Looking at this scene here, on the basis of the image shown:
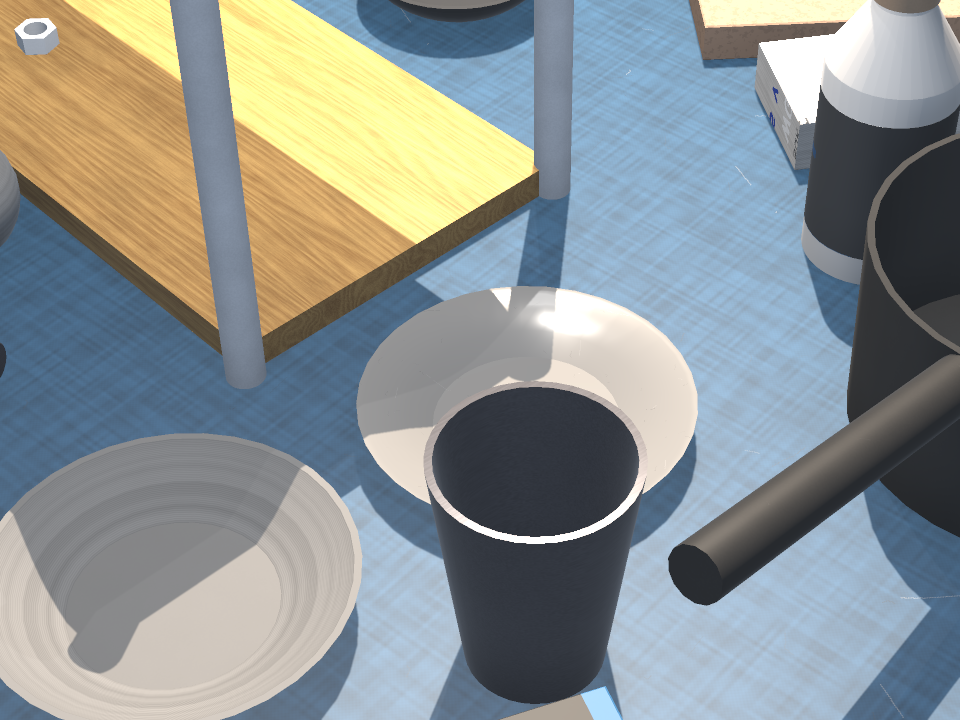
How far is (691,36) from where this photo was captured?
104.4 centimetres

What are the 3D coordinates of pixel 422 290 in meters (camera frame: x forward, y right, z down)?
(0.895, -0.027, -0.032)

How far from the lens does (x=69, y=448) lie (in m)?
0.825

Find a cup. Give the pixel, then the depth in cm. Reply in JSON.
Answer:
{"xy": [535, 489], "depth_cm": 72.6}

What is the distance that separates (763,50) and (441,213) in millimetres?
199

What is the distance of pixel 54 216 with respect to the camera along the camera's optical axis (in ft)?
3.066

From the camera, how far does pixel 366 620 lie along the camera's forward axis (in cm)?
75.3

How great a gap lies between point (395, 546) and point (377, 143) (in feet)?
0.824

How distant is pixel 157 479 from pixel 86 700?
0.370ft

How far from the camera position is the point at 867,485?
0.669 metres

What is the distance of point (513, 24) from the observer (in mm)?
1055

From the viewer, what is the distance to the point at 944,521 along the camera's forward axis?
779 millimetres

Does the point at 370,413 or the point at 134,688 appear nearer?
the point at 134,688

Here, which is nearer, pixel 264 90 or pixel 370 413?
pixel 370 413

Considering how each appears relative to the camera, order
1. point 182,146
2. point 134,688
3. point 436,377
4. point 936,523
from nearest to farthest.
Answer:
point 134,688 → point 936,523 → point 436,377 → point 182,146

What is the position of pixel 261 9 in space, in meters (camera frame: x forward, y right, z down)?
(1.042, -0.118, -0.190)

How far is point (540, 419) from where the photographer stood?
706mm

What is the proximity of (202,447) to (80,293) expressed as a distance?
143 mm
